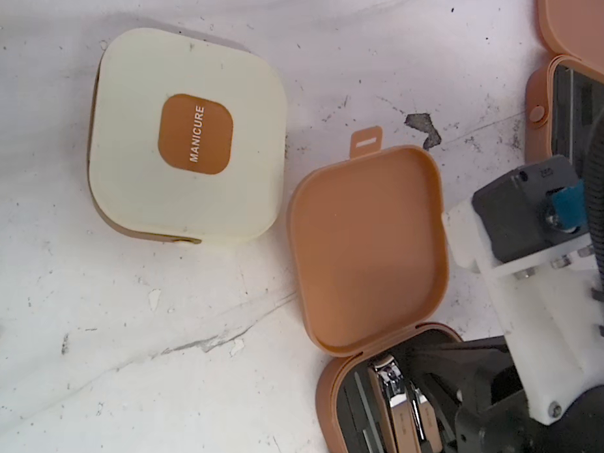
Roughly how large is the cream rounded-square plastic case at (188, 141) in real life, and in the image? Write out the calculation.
Real size ≈ 10.8 cm
Edge pixels: (180, 239), (197, 40)
Size in the image = √((197 − 180)² + (239 − 40)²) = 200 px
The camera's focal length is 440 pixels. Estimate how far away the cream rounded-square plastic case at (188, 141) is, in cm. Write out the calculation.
Depth = focal length × real size ÷ size in the image = 440 × 10.8 ÷ 200 = 23.8 cm
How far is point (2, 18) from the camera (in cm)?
24.5
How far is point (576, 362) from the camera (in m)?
0.18
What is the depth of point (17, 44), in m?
0.25
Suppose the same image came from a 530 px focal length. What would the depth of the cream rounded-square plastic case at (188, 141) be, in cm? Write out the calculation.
Depth = focal length × real size ÷ size in the image = 530 × 10.8 ÷ 200 = 28.6 cm
